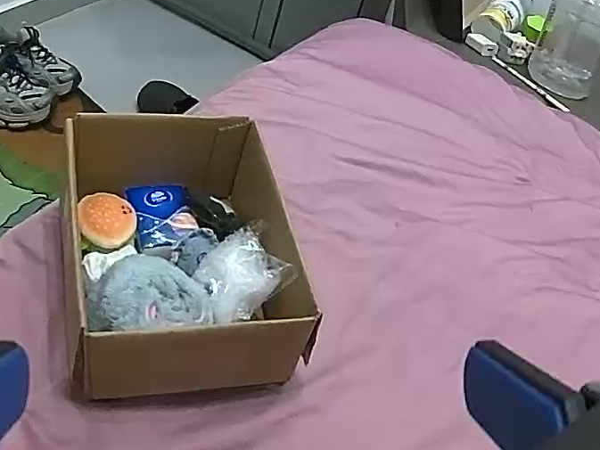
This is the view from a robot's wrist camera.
In camera coordinates, the grey-blue fluffy plush located at (146, 299) has a depth of 42.2 centimetres.
In camera coordinates, the burger-shaped plush located at (106, 219) has a depth of 51.1 centimetres.
In camera coordinates, the open cardboard box has a depth of 41.3 centimetres.
In camera coordinates, the blue packet has a depth of 54.7 centimetres.
In camera coordinates, the pink bed sheet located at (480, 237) has a depth of 63.2 centimetres.
